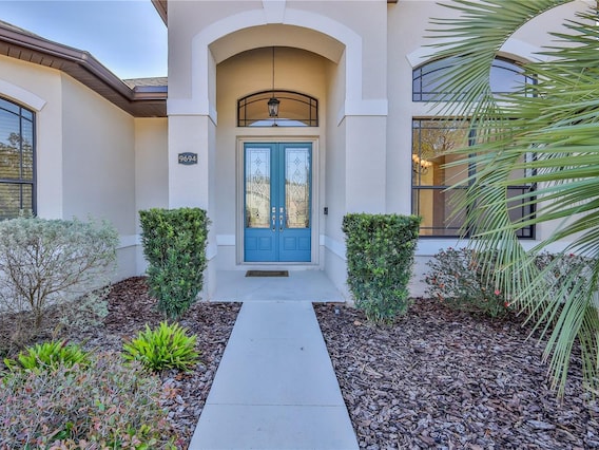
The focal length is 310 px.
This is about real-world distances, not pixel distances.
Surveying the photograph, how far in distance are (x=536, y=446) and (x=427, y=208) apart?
406 cm

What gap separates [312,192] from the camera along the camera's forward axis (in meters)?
7.02

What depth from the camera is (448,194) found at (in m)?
5.67

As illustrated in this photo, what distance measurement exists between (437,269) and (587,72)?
10.1 feet

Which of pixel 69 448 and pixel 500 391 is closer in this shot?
pixel 69 448

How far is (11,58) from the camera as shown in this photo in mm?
4236

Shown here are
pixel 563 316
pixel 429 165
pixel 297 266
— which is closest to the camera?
pixel 563 316

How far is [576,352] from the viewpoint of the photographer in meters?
3.65

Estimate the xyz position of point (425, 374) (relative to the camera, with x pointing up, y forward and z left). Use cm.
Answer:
(-140, 300, -118)

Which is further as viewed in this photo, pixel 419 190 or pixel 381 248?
pixel 419 190

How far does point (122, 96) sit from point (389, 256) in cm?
540

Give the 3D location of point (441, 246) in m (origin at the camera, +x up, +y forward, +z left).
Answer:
(-0.37, 5.52, -2.43)

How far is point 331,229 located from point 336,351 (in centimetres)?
304

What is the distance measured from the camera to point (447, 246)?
5.51 meters

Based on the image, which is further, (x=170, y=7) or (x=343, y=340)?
(x=170, y=7)

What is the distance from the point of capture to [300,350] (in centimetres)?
339

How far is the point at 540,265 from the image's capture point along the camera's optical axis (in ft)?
14.6

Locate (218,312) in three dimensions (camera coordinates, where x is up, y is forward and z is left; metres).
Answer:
(-1.24, 4.42, 1.15)

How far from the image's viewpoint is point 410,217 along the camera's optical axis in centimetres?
404

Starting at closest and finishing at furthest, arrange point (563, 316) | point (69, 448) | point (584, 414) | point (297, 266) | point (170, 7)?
point (69, 448) → point (563, 316) → point (584, 414) → point (170, 7) → point (297, 266)

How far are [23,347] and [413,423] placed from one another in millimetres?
3802

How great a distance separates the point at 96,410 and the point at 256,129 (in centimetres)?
615

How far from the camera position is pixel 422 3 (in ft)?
17.8
